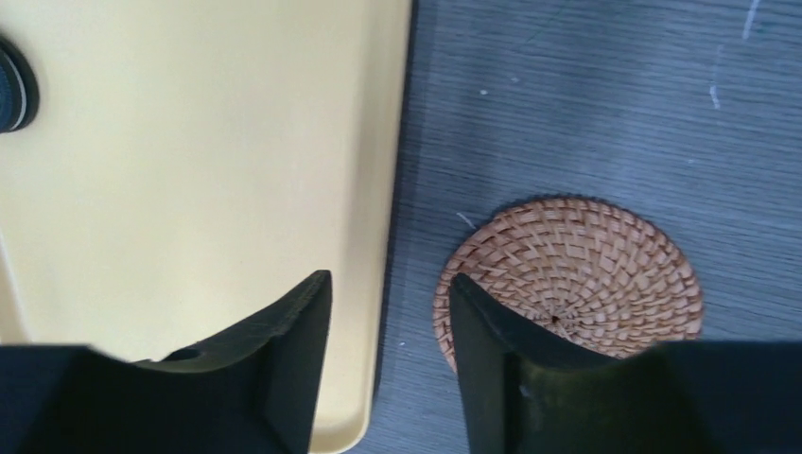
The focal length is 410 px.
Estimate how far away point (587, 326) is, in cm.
17.0
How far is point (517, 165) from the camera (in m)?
0.158
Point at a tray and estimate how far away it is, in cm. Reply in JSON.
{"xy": [199, 163], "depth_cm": 18.2}
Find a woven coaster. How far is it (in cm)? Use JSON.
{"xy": [577, 264], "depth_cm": 16.2}
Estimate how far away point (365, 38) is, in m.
0.150
